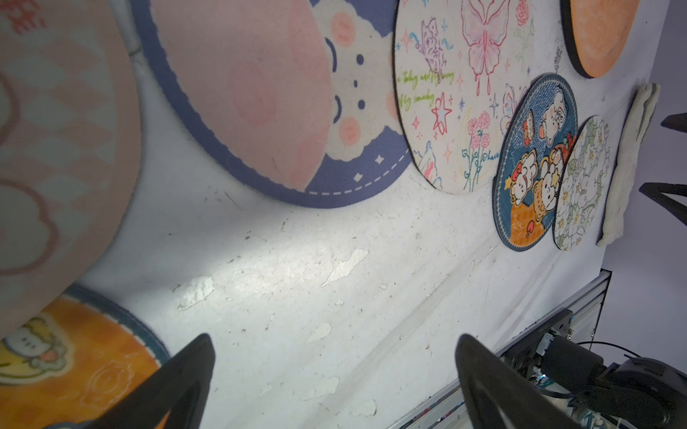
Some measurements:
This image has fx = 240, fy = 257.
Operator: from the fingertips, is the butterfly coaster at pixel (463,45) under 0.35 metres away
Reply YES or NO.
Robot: YES
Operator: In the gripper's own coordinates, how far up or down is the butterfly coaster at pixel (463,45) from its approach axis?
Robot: up 0.110 metres
